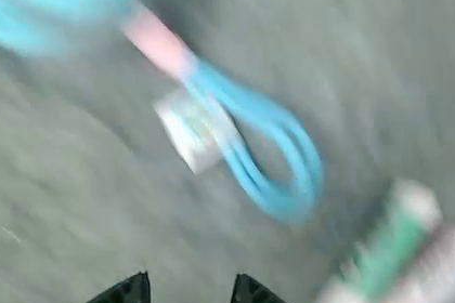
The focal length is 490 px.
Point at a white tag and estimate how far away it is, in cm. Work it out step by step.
Position in the image: (198, 128)
Endpoints: (171, 93), (221, 157)
Size in the image = √((221 − 171)² + (157 − 93)²) = 81 px
Actual size ≈ 3.8 cm
Depth = focal length × actual size / size in the image = 490 × 3.8 / 81 = 23.0 cm
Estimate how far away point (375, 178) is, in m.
0.249
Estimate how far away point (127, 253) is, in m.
0.240
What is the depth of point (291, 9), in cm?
22.9
